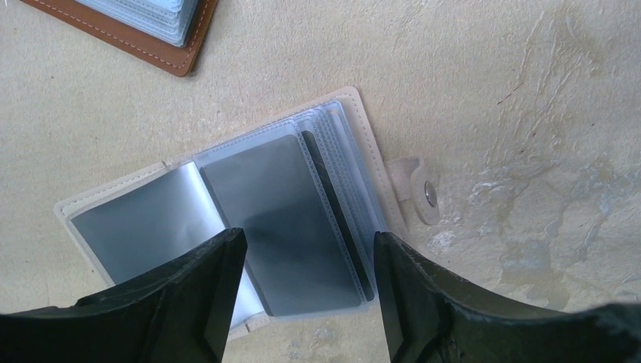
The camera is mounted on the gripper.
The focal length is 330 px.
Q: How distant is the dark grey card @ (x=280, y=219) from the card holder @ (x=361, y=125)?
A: Roughly 6cm.
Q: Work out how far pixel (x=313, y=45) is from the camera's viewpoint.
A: I'd estimate 15cm.
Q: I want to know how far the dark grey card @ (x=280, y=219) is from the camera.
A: Somewhere near 15cm.
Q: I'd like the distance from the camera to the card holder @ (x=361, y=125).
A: I'd estimate 16cm.
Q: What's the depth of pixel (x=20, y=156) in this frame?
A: 18cm, roughly.
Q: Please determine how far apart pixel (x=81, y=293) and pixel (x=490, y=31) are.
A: My estimate is 27cm.
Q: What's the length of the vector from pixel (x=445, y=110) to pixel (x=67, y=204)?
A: ~21cm
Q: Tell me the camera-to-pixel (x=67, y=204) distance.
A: Approximately 18cm.
